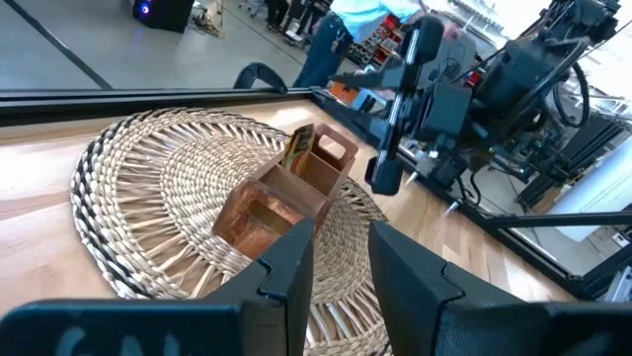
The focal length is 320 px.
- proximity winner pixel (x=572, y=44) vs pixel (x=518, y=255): pixel (x=572, y=44)
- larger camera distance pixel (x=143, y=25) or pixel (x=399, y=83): pixel (x=143, y=25)
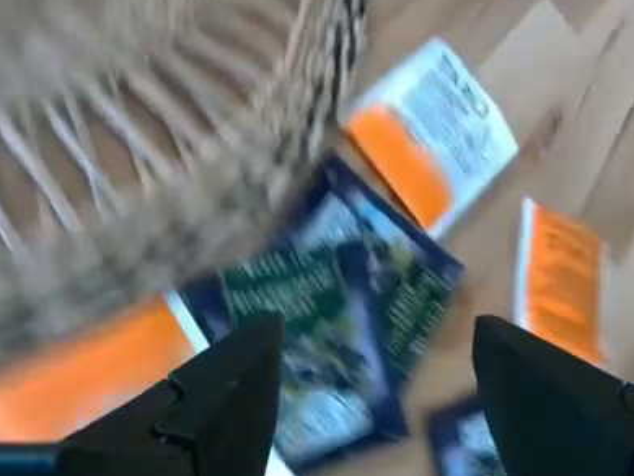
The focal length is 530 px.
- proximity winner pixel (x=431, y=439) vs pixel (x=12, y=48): pixel (x=12, y=48)
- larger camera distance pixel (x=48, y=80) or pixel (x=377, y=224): pixel (x=377, y=224)
